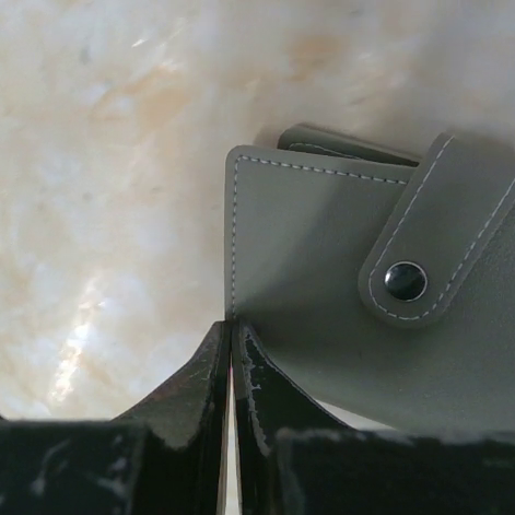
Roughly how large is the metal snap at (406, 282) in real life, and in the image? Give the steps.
Physical size: about 1.0 cm
Edge pixels: (406, 261), (406, 301)
Size in pixels = 301 - 261 = 40 px
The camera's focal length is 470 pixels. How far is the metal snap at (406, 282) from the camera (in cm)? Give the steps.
Depth = focal length * physical size / size in pixels = 470 * 1.0 / 40 = 11.8 cm
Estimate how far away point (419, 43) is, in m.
0.113
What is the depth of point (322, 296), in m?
0.131
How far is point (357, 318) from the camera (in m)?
0.128
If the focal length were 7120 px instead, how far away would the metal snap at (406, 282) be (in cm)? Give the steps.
Depth = focal length * physical size / size in pixels = 7120 * 1.0 / 40 = 178.0 cm
